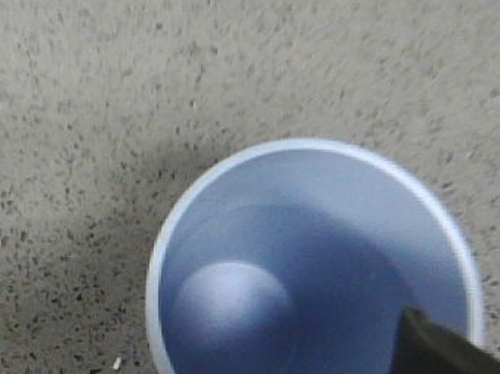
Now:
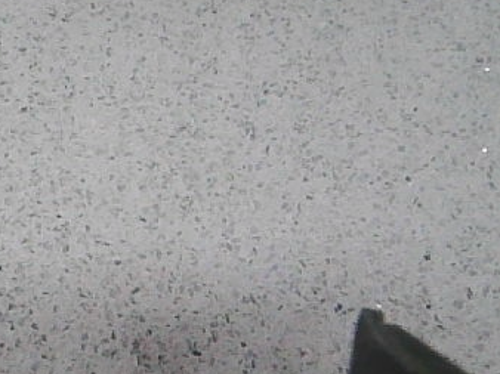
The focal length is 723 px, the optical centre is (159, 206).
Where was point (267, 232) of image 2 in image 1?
out of view
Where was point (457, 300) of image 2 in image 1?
out of view
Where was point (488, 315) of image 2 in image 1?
out of view
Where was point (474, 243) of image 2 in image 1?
out of view
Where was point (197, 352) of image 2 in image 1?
out of view
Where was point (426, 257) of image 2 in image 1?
out of view
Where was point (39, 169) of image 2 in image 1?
out of view
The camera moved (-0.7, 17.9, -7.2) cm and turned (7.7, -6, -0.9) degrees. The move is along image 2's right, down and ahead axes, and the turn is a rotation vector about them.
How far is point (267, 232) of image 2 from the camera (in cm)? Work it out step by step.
Match in image 1: out of view, so can't triangulate
Estimated depth: about 28.6 cm
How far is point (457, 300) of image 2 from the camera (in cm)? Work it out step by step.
Match in image 1: out of view, so can't triangulate
Estimated depth: about 27.6 cm
